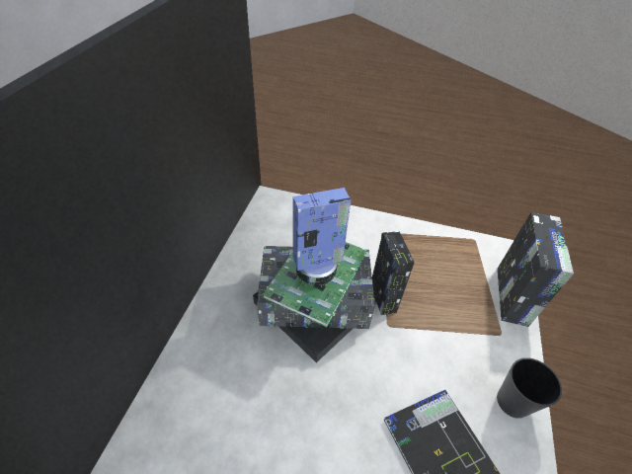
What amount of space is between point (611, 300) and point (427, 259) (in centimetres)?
140.2

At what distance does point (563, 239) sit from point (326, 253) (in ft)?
1.655

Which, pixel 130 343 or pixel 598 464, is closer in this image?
pixel 130 343

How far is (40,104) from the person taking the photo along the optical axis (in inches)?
17.26

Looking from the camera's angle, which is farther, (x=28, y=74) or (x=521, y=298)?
(x=521, y=298)

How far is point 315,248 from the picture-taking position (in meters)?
0.758

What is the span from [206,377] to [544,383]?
0.663 meters

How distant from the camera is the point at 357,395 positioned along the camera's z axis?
2.627 feet

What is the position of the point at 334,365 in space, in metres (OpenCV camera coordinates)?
(0.039, 0.273, 0.841)

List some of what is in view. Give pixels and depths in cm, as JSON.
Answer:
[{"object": "cup", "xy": [531, 386], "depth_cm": 78.9}, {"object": "box", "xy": [320, 227], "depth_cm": 71.9}]

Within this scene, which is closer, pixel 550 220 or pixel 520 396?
pixel 520 396

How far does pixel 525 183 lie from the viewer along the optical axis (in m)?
2.462

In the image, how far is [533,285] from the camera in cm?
82.5

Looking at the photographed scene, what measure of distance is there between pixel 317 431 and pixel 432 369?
274 mm

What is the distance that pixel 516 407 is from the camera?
0.744 metres

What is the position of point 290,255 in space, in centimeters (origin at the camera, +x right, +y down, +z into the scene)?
(-5.5, 4.0, 86.6)

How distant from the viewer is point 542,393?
2.507 feet

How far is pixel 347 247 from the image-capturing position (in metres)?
0.888
